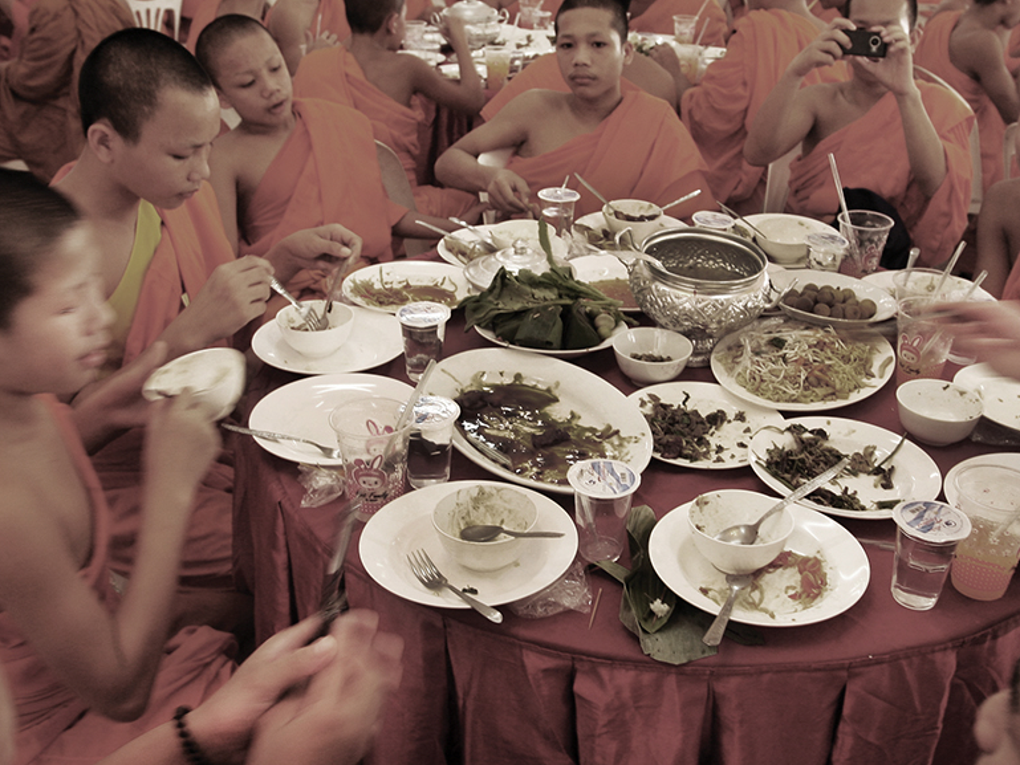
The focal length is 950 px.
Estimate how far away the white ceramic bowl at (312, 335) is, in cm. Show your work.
Opposite edges: (275, 320), (353, 320)
Actual size ≈ 17.8 cm
Size in pixels = 353 - 275 = 78 px
Distance = focal length * actual size / size in pixels = 950 * 17.8 / 78 = 216.8 cm
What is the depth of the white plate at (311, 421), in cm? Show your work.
Opposite edges: (258, 401), (405, 400)
Actual size ≈ 30.6 cm
Size in pixels = sqrt((405 - 258)^2 + (401 - 400)^2) = 147 px
Distance = focal length * actual size / size in pixels = 950 * 30.6 / 147 = 197.8 cm
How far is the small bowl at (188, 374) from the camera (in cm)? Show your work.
Opposite edges: (143, 385), (243, 385)
Actual size ≈ 20.4 cm
Size in pixels = 243 - 143 = 100 px
Distance = focal length * actual size / size in pixels = 950 * 20.4 / 100 = 193.8 cm
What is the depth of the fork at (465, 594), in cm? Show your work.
Opposite edges: (410, 550), (499, 623)
Actual size ≈ 17.6 cm
Size in pixels = sqrt((499 - 410)^2 + (623 - 550)^2) = 115 px
Distance = focal length * actual size / size in pixels = 950 * 17.6 / 115 = 145.4 cm
